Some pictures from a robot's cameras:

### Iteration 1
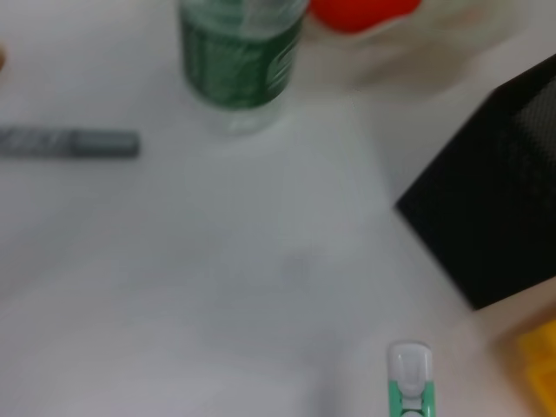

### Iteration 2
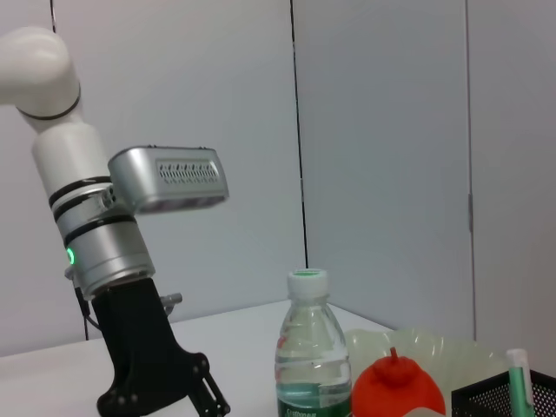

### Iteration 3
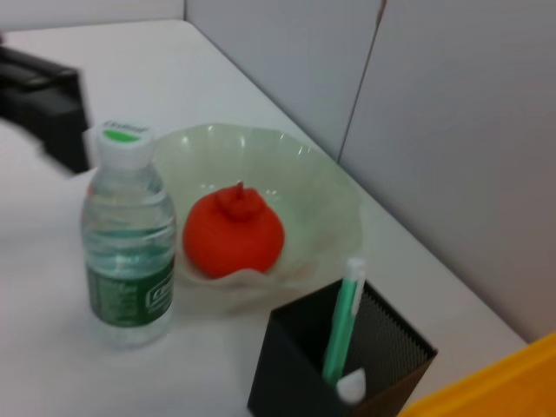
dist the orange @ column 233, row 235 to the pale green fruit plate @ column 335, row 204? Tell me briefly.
Around 12.2cm, point to point.
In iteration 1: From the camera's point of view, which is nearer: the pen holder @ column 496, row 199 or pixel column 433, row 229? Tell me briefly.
The pen holder @ column 496, row 199.
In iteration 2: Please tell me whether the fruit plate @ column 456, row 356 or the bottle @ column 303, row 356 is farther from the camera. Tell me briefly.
The fruit plate is the farther one.
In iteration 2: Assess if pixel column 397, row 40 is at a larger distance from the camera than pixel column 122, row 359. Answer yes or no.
yes
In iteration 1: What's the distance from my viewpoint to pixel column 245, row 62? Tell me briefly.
About 23.7cm from the camera.
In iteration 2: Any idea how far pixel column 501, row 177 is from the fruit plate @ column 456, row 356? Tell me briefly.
Around 20.8cm.
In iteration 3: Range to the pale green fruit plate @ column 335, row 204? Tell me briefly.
Looks like 51.1cm.
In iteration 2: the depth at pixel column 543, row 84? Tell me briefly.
The depth is 54.6cm.
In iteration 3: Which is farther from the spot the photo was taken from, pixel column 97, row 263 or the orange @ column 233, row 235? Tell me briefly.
That's the orange @ column 233, row 235.
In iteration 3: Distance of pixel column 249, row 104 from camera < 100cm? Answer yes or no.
yes
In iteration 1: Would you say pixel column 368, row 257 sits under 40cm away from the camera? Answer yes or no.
yes
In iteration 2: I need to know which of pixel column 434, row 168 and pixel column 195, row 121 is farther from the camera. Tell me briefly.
Pixel column 195, row 121 is deeper.
